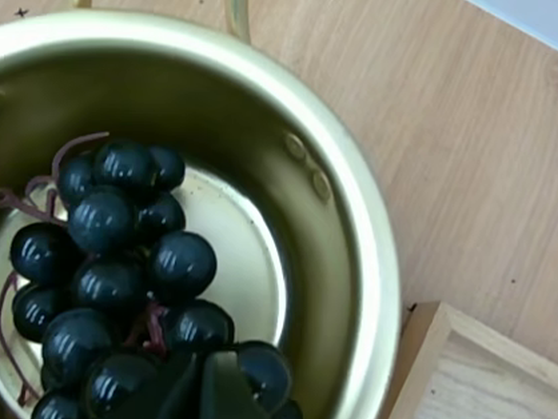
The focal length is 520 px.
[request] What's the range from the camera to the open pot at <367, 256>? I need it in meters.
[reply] about 0.150m
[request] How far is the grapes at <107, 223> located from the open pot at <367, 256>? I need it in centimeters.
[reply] about 7.7cm
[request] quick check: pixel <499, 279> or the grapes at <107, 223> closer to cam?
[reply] the grapes at <107, 223>
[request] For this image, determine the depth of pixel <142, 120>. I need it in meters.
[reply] about 0.193m
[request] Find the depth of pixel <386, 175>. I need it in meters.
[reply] about 0.234m
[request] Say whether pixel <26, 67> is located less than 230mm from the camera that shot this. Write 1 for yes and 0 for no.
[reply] 1
